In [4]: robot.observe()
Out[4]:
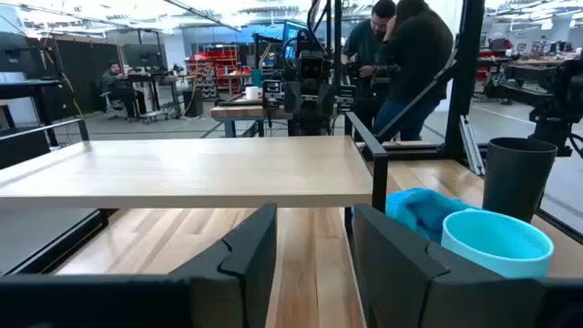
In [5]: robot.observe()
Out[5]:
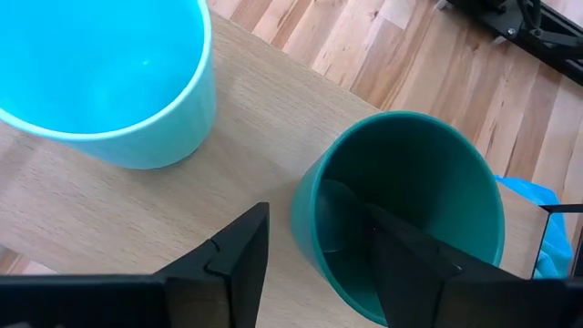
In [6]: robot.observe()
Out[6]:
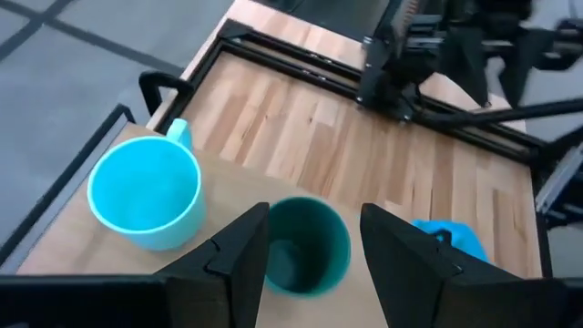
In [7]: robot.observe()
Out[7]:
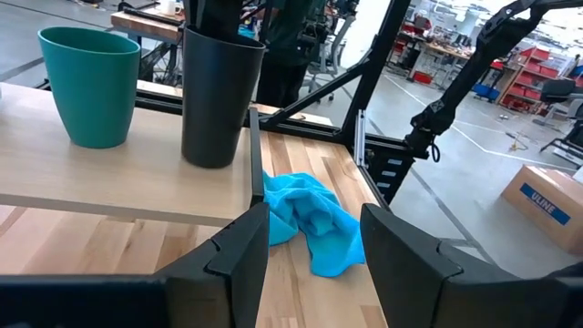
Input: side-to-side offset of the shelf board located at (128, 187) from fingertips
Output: Left by 16.0 cm
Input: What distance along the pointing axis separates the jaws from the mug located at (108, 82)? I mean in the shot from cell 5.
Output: 9.6 cm
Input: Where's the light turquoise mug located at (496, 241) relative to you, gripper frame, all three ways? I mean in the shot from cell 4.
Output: Right by 19.7 cm / down by 11.9 cm / forward by 15.9 cm
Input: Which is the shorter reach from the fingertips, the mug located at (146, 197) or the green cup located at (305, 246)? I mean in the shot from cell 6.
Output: The green cup
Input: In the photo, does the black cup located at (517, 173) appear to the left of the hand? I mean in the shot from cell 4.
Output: No
